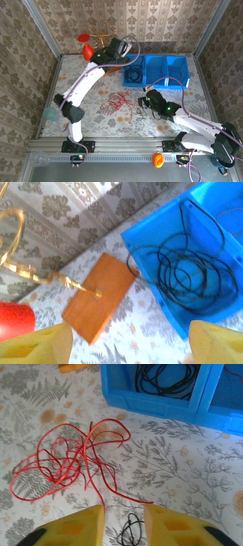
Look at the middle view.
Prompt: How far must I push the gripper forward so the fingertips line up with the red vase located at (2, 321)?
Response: 13 centimetres

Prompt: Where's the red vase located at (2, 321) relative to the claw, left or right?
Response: Left

